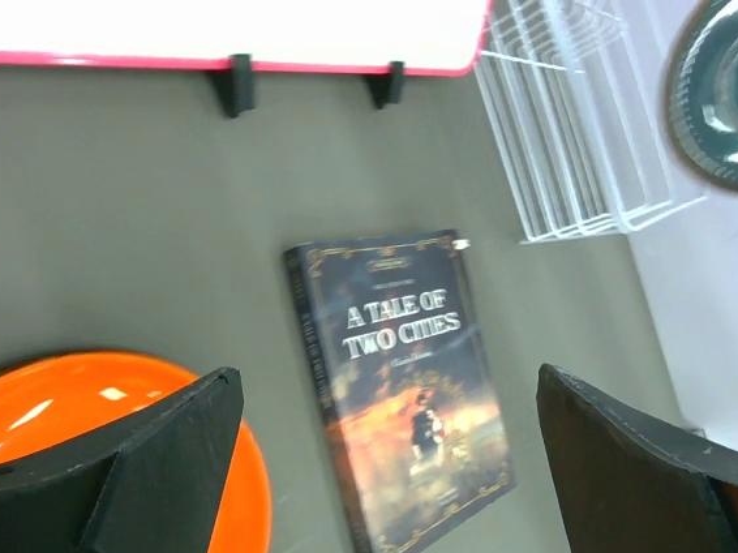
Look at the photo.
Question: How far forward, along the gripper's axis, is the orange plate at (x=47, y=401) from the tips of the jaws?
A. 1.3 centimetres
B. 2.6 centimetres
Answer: B

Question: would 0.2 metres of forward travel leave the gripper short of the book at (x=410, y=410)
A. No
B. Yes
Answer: A

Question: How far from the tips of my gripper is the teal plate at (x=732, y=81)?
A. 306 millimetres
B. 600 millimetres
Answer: A

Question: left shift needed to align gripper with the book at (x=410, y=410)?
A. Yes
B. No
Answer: B

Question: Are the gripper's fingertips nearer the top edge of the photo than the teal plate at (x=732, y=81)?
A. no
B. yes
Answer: A

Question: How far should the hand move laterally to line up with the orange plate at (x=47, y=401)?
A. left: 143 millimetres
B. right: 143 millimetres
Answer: A

